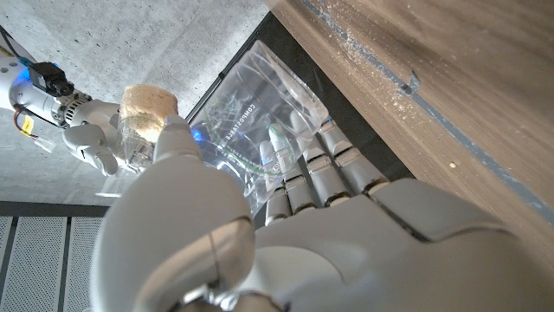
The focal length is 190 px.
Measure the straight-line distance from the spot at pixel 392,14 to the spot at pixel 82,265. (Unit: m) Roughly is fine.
Somewhere around 1.62 meters.
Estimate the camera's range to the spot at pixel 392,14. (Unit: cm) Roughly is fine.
About 16 centimeters from the camera.
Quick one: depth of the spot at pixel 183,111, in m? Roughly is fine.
1.06 meters from the camera.
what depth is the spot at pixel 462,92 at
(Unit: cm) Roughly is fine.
Close to 15 centimeters.
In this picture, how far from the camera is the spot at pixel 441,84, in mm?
Roughly 163 millimeters.
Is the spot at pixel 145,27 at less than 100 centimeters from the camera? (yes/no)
yes
